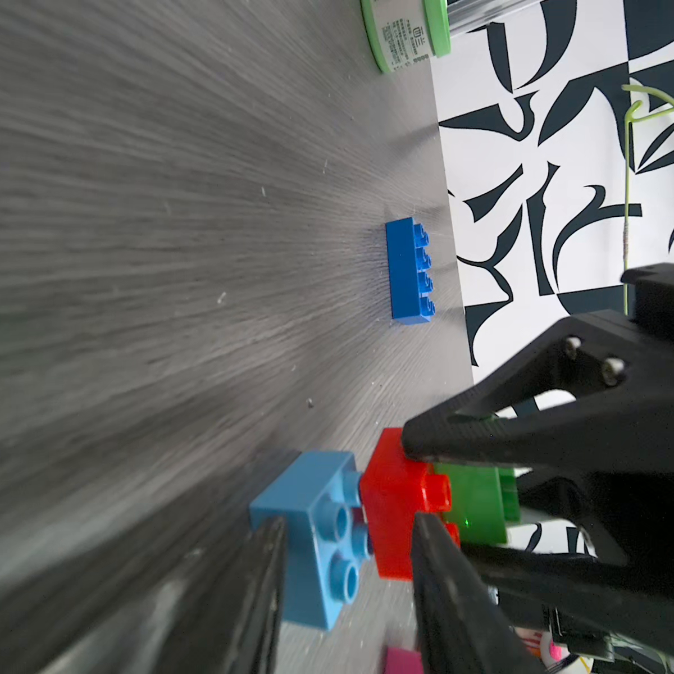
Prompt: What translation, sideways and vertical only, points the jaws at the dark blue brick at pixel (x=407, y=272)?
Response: 4.2 centimeters right, 0.7 centimeters up

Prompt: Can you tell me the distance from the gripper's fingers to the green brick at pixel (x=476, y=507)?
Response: 4.1 centimeters

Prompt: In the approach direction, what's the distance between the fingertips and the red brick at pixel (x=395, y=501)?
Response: 0.8 centimeters

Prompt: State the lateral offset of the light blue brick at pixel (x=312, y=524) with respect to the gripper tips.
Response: 0.7 centimeters left

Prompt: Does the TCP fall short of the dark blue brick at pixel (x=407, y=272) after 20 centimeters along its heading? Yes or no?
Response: no

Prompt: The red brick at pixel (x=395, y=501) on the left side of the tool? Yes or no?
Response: no

